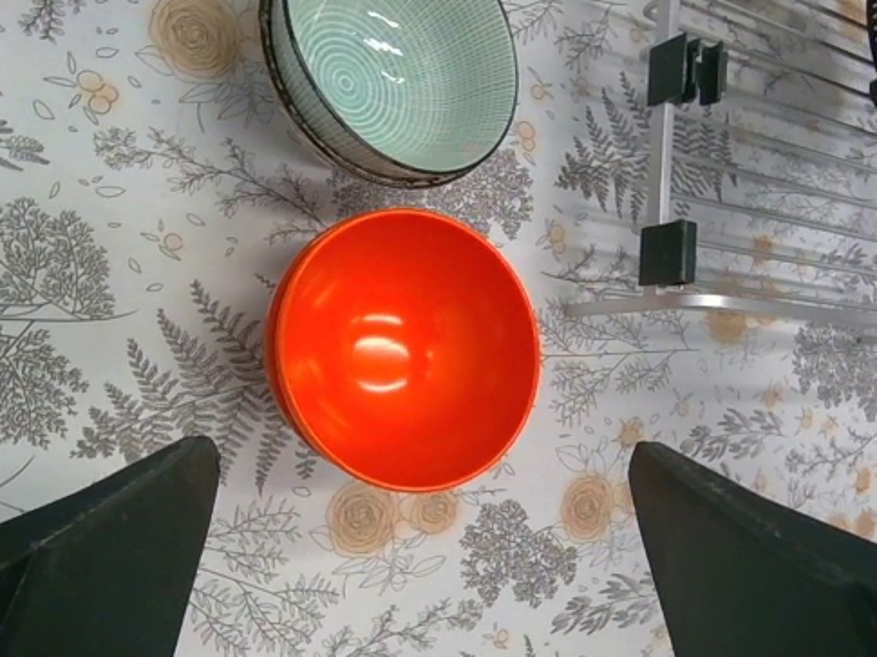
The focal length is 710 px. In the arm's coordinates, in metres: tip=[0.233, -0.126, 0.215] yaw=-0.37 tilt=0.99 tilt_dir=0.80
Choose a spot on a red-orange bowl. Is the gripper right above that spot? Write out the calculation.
Red-orange bowl: pixel (404, 341)
Where the gripper would land: (204, 410)
Gap right in the image ≈ 0.082 m
Gap up in the image ≈ 0.032 m
Image right, in the arm's axes = (cos(yaw), sin(yaw)) = (cos(-0.37), sin(-0.37)) = (0.932, -0.362)
Image up, in the arm's axes = (-sin(yaw), cos(yaw)) = (0.362, 0.932)
Move = gap right × image right + gap up × image up = 0.082 × (0.932, -0.362) + 0.032 × (0.362, 0.932) = (0.088, 0.000) m
Goal = tip + move = (0.233, -0.126) + (0.088, 0.000) = (0.321, -0.126) m
Distance to move = √(0.088² + 0.000²) = 0.088 m
Lined up (within 0.02 m)? 0.088 ≥ 0.02, so no
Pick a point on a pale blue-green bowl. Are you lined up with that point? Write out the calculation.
Pale blue-green bowl: pixel (389, 33)
Where the gripper would land: (204, 410)
Gap right in the image ≈ 0.069 m
Gap up in the image ≈ 0.167 m
Image right, in the arm's axes = (cos(yaw), sin(yaw)) = (cos(-0.37), sin(-0.37)) = (0.932, -0.362)
Image up, in the arm's axes = (-sin(yaw), cos(yaw)) = (0.362, 0.932)
Move = gap right × image right + gap up × image up = 0.069 × (0.932, -0.362) + 0.167 × (0.362, 0.932) = (0.125, 0.131) m
Goal = tip + move = (0.233, -0.126) + (0.125, 0.131) = (0.358, 0.005) m
Distance to move = √(0.125² + 0.131²) = 0.181 m
Lined up (within 0.02 m)? 0.181 ≥ 0.02, so no
